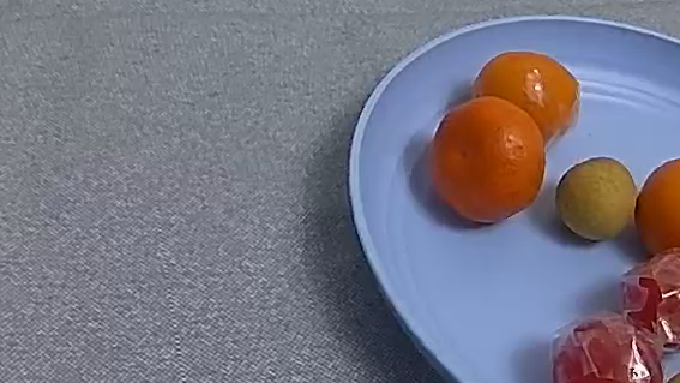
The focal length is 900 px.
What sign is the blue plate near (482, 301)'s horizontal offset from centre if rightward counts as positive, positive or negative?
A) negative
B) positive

B

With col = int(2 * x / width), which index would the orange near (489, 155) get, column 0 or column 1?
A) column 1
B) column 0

A

